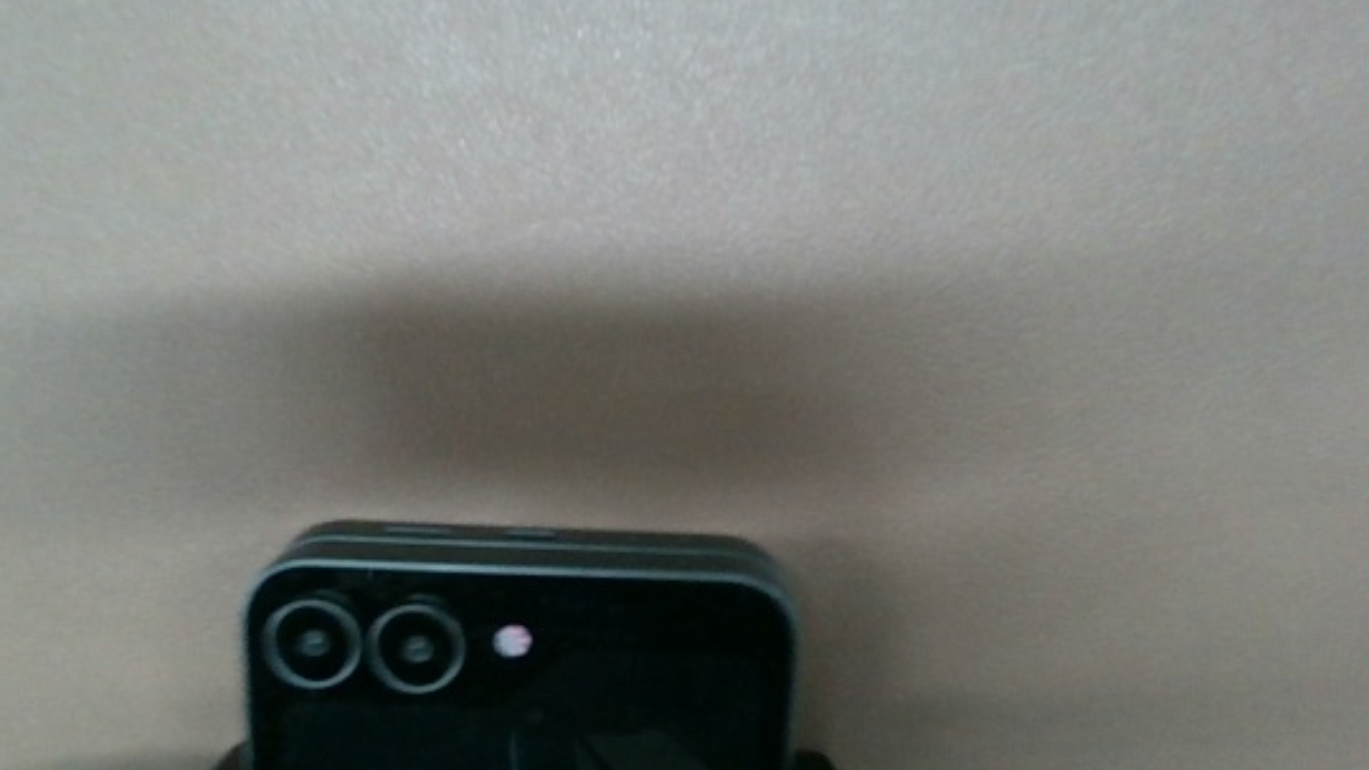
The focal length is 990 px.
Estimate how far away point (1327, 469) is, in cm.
13.4
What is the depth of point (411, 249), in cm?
13.1
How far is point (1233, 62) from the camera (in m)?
0.123
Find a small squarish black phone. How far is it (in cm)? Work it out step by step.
Position in the image: (520, 728)
Edges: (252, 761), (787, 761)
Size in pixels = 787 - 252 = 535 px
Real size ≈ 7.0 cm
Depth = focal length * real size / size in pixels = 990 * 7.0 / 535 = 13.0 cm
